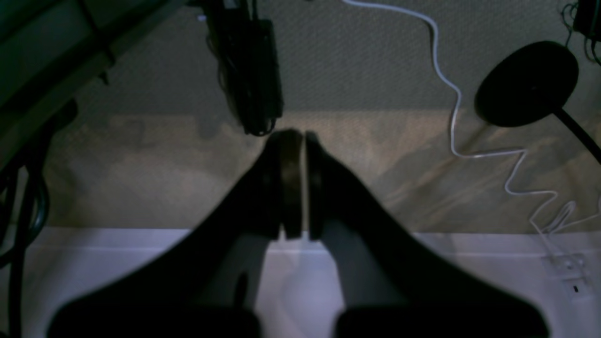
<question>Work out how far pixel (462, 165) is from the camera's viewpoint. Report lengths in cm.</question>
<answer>35.9 centimetres.</answer>
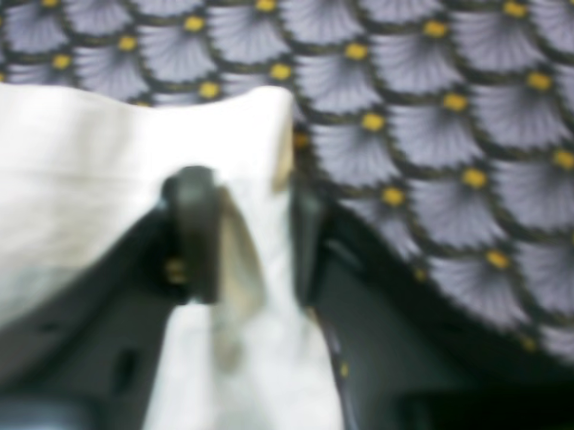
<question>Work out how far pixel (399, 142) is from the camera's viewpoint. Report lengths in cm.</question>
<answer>11.8 centimetres.</answer>
